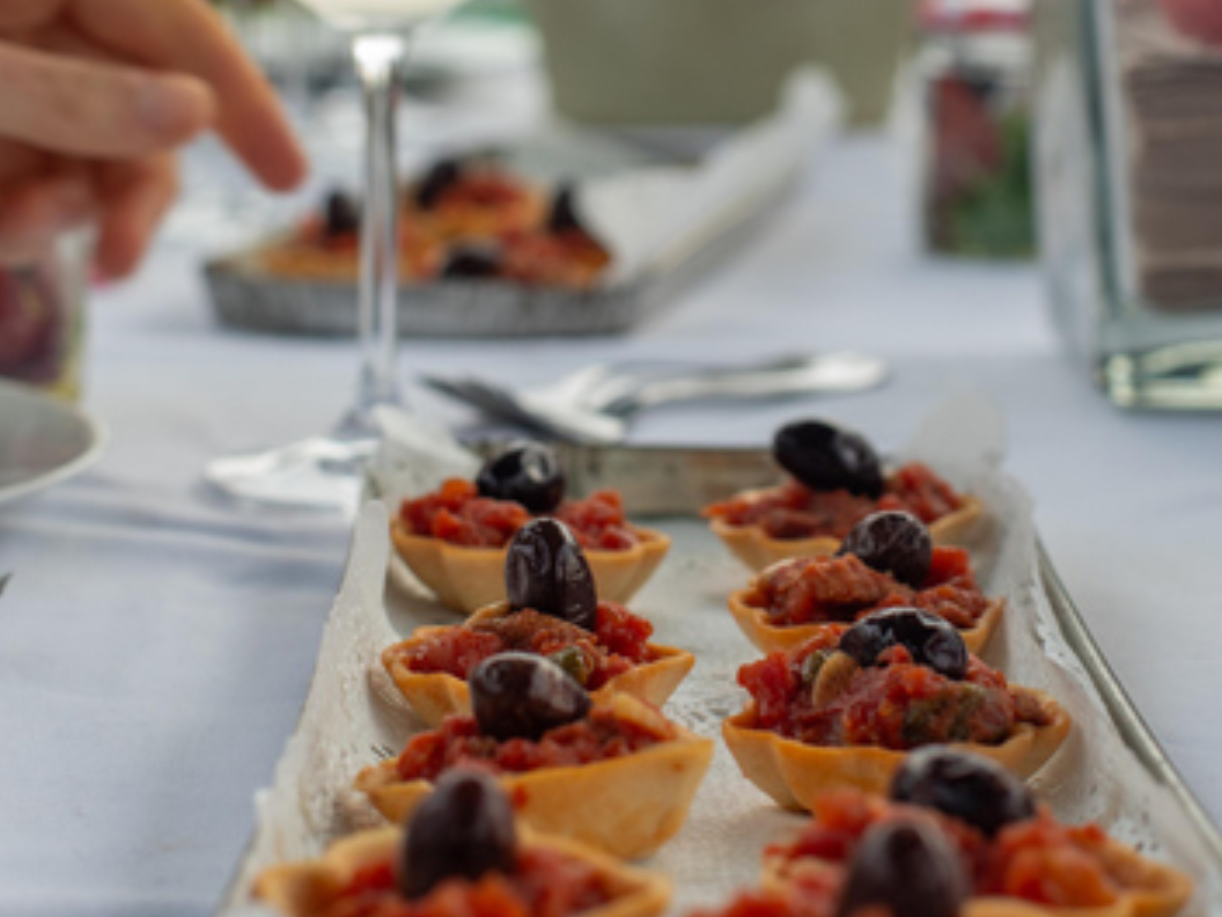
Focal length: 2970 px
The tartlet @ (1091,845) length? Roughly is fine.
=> Approx. 7cm.
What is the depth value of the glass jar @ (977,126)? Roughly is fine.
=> Approx. 103cm.
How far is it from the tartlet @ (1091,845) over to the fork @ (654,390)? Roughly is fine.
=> Approx. 35cm.
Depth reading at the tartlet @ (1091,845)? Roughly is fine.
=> Approx. 51cm.
